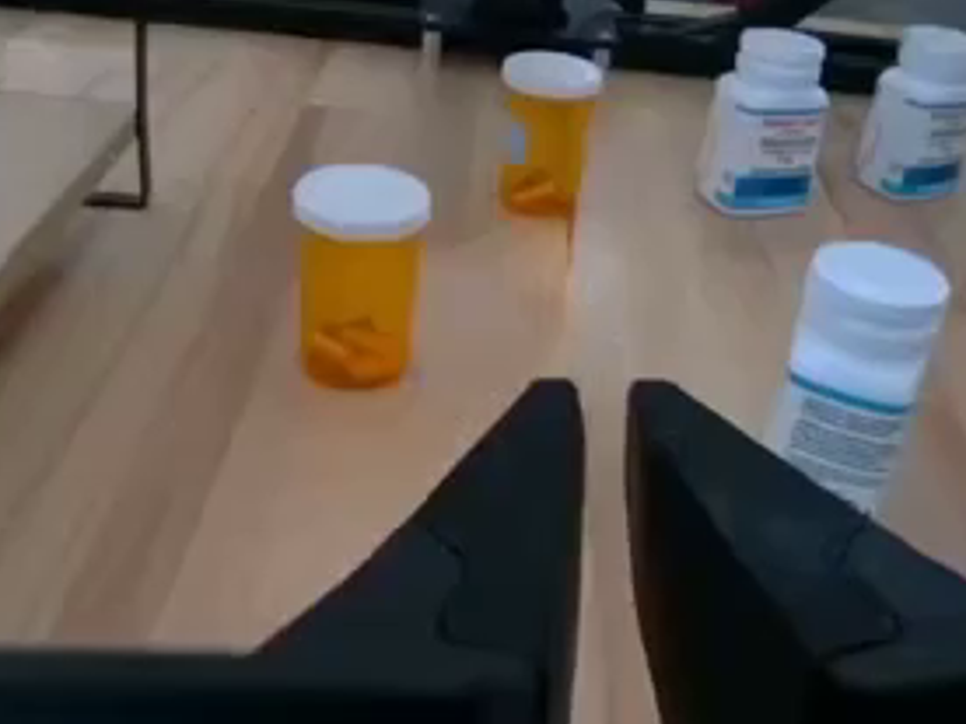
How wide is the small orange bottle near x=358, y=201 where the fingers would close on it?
38 millimeters

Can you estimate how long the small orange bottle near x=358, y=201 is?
75 millimeters

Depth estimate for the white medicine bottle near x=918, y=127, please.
572 millimeters

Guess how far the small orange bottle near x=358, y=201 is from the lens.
371 millimeters

